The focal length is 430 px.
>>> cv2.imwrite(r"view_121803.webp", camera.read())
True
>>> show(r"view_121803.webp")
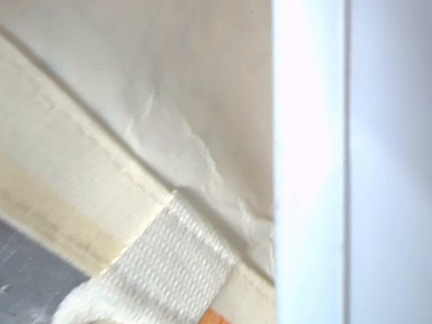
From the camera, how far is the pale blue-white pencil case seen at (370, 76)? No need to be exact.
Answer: Approx. 6 cm
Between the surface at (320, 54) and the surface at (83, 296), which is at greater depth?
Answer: The surface at (83, 296)
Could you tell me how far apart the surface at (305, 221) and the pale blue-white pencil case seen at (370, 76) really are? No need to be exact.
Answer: Approx. 2 cm
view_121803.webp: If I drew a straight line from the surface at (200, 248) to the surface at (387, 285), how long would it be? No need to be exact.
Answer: Approx. 11 cm
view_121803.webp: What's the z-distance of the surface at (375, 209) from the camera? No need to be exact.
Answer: Approx. 6 cm
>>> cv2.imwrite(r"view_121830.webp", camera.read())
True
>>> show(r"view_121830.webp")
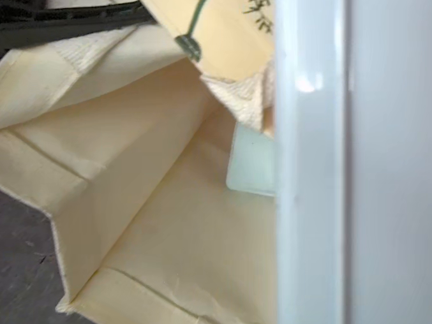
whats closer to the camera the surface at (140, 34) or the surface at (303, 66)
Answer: The surface at (303, 66)
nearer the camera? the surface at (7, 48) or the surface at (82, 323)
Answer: The surface at (7, 48)
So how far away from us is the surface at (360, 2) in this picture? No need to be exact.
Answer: Approx. 6 cm
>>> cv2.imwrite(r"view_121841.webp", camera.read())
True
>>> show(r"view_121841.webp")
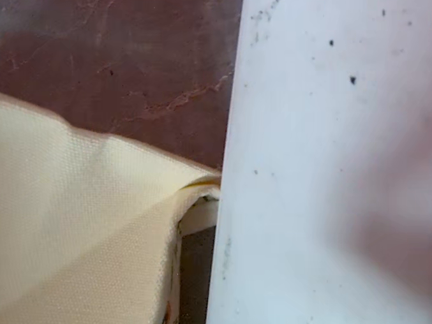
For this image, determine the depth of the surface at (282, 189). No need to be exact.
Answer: Approx. 13 cm
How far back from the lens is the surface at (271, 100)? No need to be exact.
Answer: Approx. 14 cm
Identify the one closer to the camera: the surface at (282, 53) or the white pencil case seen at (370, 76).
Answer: The white pencil case seen at (370, 76)
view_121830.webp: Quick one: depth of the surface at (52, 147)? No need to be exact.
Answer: Approx. 30 cm
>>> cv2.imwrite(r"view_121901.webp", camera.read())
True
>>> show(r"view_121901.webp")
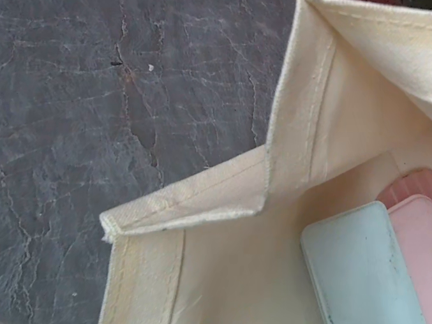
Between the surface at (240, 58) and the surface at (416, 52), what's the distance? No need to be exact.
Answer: Approx. 29 cm
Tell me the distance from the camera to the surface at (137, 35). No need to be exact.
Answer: Approx. 37 cm
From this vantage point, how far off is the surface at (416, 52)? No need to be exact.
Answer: Approx. 12 cm
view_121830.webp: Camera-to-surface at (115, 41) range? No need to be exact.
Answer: Approx. 26 cm
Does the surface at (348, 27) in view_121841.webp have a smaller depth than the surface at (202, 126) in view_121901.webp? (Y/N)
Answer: Y
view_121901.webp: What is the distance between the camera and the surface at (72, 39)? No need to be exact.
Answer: Approx. 35 cm
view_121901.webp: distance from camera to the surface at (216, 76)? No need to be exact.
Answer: Approx. 38 cm
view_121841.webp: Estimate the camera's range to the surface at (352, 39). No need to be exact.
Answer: Approx. 11 cm
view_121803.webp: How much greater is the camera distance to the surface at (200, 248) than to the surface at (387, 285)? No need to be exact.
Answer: Approx. 11 cm
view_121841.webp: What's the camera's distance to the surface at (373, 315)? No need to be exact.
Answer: Approx. 11 cm
